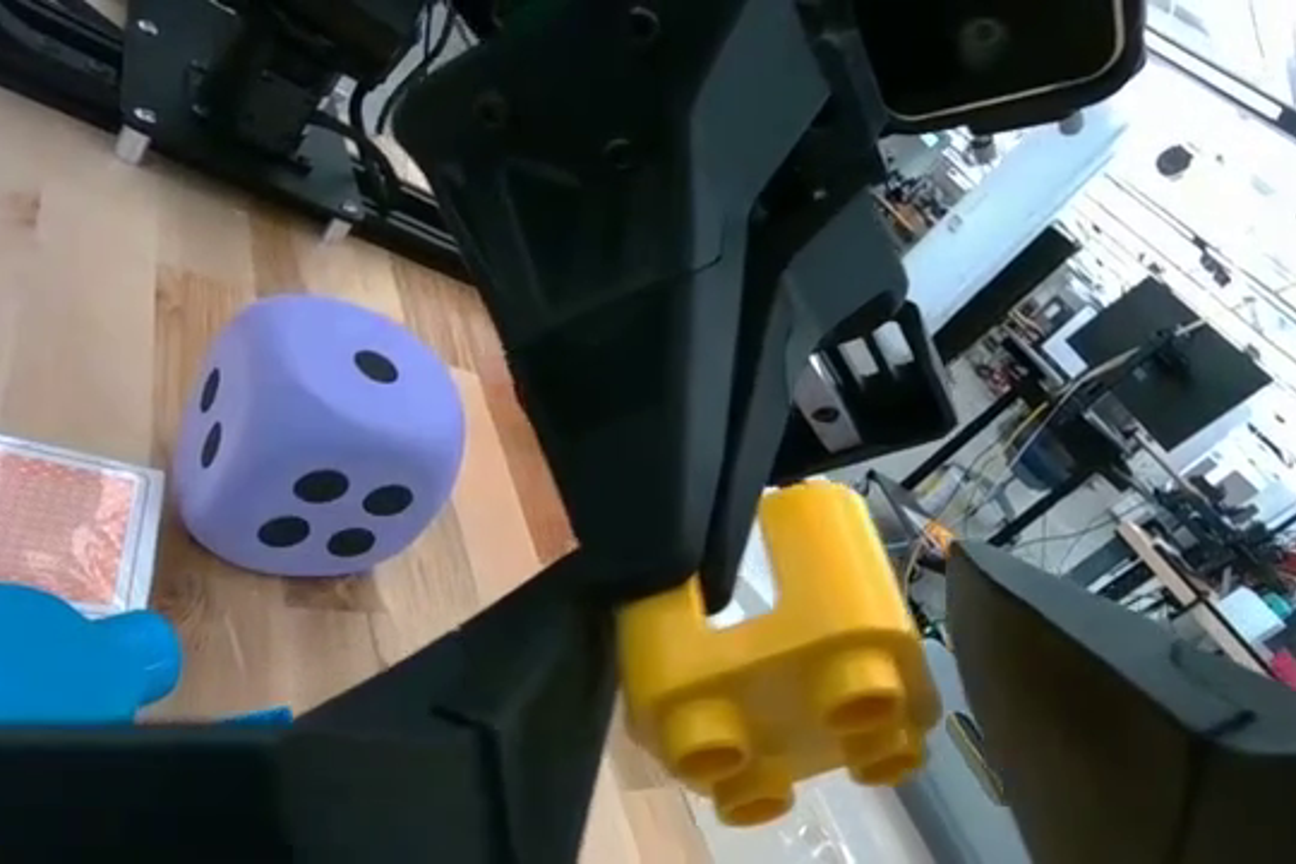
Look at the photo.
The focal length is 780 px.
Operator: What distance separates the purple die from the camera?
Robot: 0.267 metres
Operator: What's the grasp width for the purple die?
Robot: 0.103 metres
